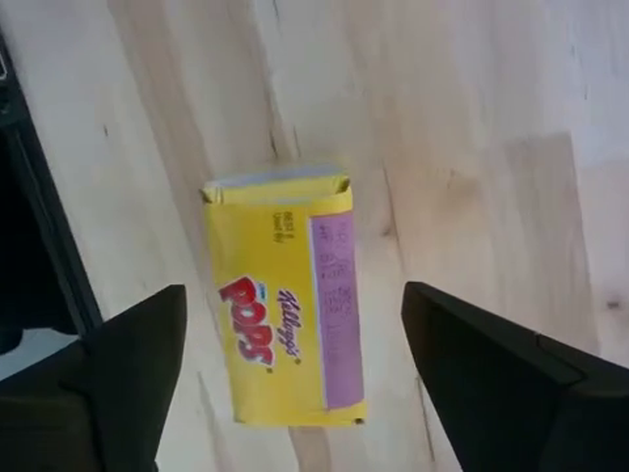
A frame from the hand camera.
Euclidean distance to the yellow cereal box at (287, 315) from fingertips ... 5 mm.
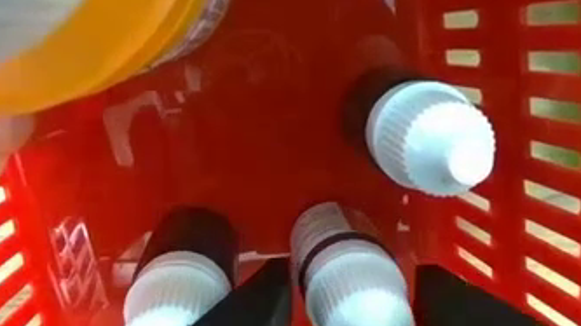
Euclidean distance to the white-capped bottle at (355, 292) from fingertips ... 23 mm.
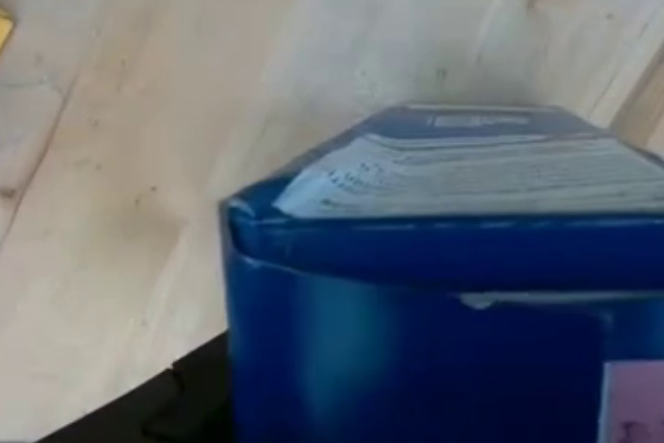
Euclidean distance to the blue cereal box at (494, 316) from fingertips ... 62 mm.
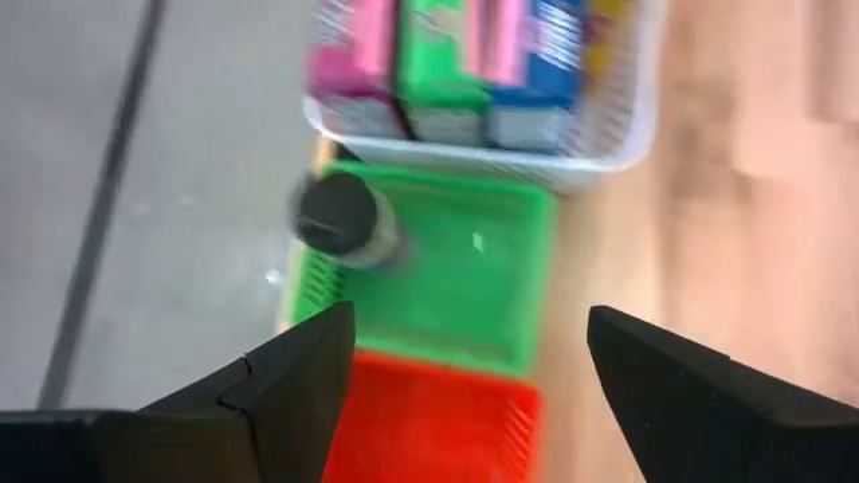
Euclidean distance to the white basket at (591, 140) from fingertips ... 212 mm.
